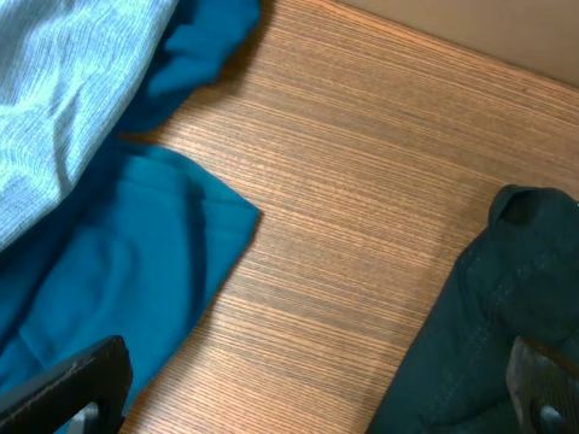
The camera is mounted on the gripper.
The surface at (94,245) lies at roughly 26.4cm from the camera.
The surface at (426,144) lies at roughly 29.4cm from the camera.
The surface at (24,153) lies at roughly 24.7cm from the camera.
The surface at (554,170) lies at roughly 28.6cm from the camera.
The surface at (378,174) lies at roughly 29.0cm from the camera.
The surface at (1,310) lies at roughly 23.8cm from the camera.
